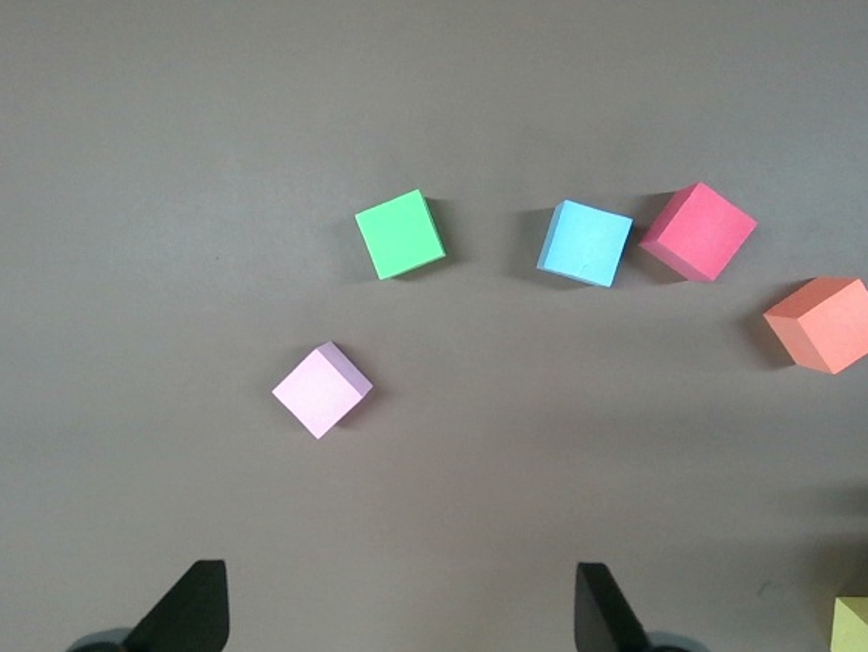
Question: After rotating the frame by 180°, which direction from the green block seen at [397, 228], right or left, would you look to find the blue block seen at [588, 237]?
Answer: left

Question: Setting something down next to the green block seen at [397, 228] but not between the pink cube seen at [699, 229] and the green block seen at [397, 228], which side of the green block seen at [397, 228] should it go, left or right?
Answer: left

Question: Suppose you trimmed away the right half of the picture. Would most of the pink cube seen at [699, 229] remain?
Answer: no

